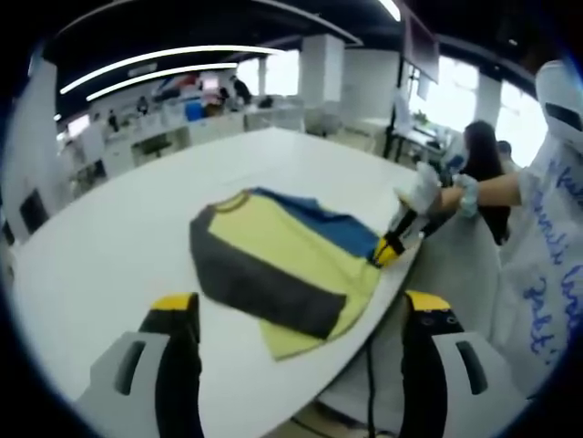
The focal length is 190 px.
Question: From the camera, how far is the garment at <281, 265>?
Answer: about 351 millimeters

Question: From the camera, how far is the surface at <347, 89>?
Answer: about 4337 millimeters

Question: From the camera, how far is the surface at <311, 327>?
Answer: about 249 millimeters

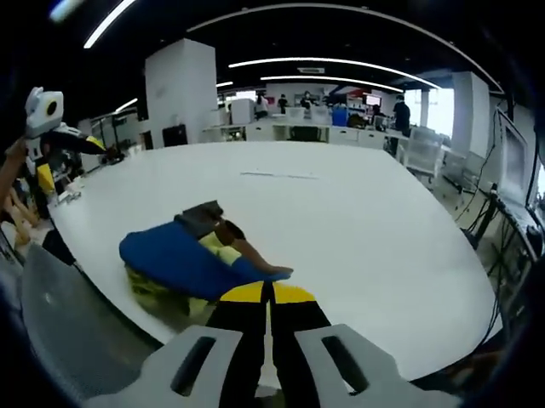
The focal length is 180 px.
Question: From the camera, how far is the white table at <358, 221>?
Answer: about 366 millimeters

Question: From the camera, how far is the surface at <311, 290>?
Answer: about 234 millimeters

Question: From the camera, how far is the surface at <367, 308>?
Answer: about 191 millimeters

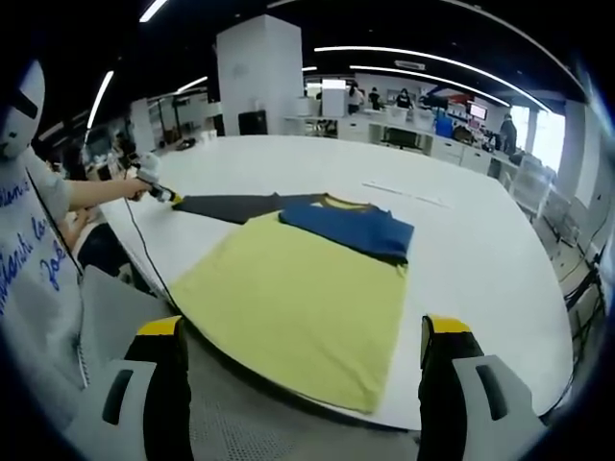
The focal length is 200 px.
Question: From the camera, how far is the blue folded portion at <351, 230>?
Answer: about 412 millimeters

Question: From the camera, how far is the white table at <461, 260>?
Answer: about 326 millimeters

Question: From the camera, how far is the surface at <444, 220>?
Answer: about 441 millimeters

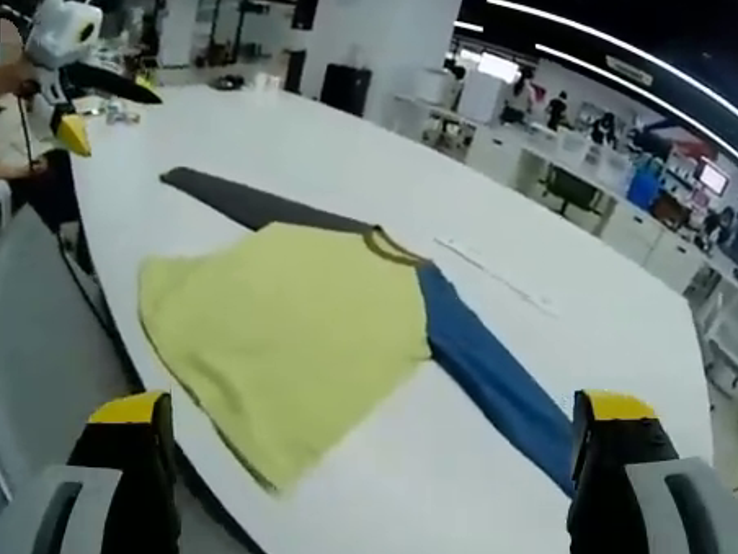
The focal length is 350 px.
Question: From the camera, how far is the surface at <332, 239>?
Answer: about 584 millimeters

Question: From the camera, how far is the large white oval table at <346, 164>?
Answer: about 908 millimeters

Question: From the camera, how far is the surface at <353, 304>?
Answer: about 471 millimeters

